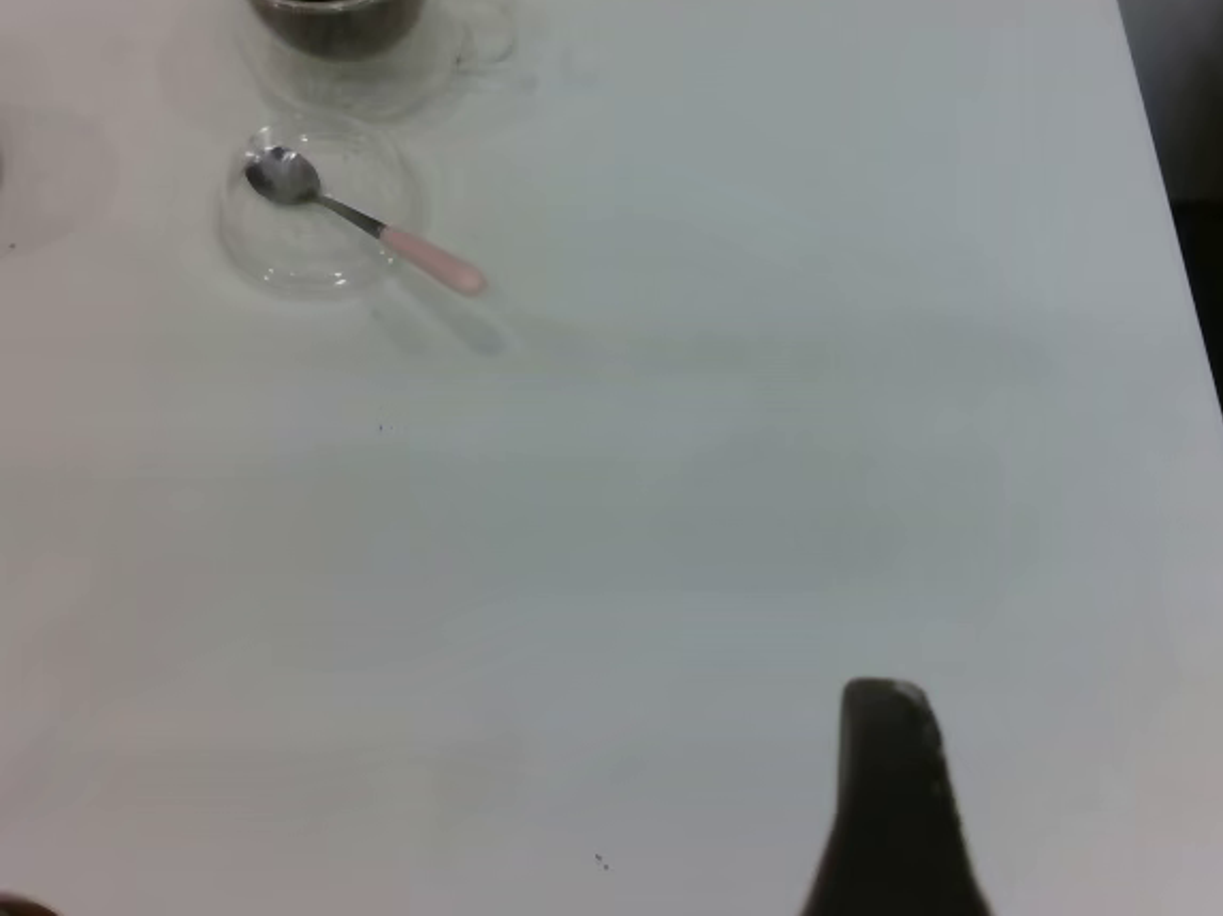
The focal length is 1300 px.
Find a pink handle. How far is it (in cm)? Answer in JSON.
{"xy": [438, 263], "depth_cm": 53.3}
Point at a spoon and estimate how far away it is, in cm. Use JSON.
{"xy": [282, 174], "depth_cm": 56.0}
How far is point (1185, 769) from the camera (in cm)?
45.9
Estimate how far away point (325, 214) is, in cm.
55.4
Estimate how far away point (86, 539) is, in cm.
48.5
